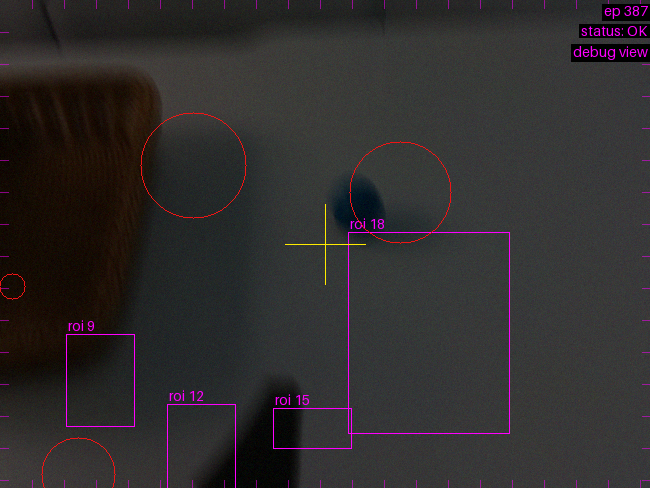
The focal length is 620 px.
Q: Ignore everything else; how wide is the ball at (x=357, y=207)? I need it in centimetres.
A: 4.1 cm.
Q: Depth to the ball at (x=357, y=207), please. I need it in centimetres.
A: 49.3 cm.
